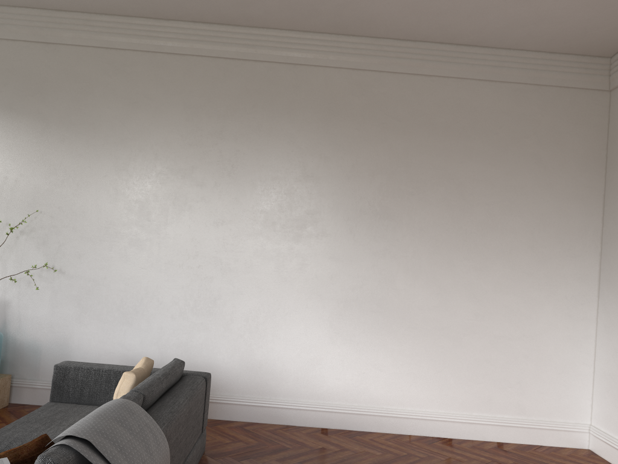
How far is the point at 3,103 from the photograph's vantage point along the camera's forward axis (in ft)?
17.9

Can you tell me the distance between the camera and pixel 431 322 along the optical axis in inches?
213

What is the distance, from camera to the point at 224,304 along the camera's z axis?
17.7 ft

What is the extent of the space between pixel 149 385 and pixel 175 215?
2427 mm

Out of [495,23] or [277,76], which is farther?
[277,76]

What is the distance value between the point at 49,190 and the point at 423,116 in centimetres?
389

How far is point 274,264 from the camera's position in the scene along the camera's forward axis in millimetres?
5425

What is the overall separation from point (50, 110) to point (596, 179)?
18.5 ft

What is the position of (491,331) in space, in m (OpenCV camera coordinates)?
(1.85, 0.89, 5.42)

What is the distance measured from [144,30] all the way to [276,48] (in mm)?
1369

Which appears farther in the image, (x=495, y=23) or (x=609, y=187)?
(x=609, y=187)

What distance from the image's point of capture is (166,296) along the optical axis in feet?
17.7

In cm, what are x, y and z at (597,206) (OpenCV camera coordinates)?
(296, -38, 549)

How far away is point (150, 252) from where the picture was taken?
5.42 metres

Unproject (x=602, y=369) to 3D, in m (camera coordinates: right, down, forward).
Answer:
(2.89, 1.24, 5.27)

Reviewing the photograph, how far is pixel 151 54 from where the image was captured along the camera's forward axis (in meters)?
5.50

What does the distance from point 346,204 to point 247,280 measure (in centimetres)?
126

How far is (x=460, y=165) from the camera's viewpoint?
549 centimetres

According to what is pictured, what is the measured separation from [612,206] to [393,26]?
282 centimetres

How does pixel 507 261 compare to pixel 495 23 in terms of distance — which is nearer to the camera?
pixel 495 23

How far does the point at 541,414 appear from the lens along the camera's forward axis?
5.39 metres
